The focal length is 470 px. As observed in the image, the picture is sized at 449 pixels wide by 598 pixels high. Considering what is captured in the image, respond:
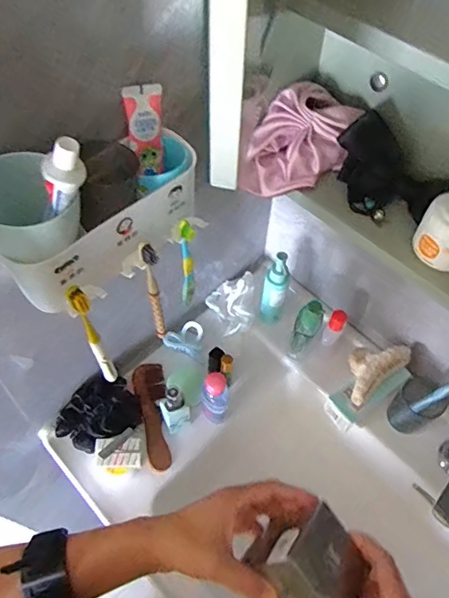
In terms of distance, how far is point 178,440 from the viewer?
694mm

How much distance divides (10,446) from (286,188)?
0.52 m

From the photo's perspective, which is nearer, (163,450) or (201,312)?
(163,450)

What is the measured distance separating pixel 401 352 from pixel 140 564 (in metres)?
0.47

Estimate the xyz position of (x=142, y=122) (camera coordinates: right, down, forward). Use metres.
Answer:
(-0.077, -0.167, 0.445)

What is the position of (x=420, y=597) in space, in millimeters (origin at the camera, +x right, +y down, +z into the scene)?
(311, 474, 743)

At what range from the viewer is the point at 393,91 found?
48.1 cm

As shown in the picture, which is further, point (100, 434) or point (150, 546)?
point (100, 434)

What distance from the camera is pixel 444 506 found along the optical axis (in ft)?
1.80

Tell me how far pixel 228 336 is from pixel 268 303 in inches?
3.48

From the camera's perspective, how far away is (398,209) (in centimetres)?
47.9

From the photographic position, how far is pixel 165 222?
0.47 metres

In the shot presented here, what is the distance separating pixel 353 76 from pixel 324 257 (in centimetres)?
30.0

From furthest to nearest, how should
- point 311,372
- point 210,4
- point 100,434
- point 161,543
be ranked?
point 311,372
point 100,434
point 161,543
point 210,4

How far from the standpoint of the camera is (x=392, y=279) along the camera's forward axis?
2.103 feet

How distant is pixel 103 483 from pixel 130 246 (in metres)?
0.37

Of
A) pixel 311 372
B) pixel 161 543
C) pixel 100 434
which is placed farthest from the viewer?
pixel 311 372

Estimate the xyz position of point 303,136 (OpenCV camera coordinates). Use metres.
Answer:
(0.084, -0.172, 0.495)

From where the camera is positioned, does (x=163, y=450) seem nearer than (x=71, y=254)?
No

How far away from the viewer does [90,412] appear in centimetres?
67.7

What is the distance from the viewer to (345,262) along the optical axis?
70.4cm

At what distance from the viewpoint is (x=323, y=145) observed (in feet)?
1.65

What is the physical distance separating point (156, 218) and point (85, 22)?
0.17 meters
